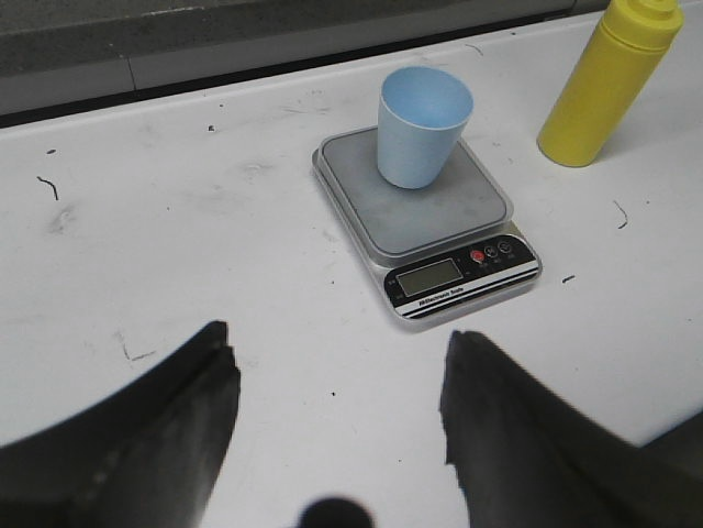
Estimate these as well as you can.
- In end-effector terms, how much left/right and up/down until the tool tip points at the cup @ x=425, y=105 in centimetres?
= right: 6.8, up: 1.9
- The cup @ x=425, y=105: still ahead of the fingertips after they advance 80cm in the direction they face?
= No.
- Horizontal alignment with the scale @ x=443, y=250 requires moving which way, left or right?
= right
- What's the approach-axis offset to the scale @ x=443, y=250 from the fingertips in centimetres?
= 33.1
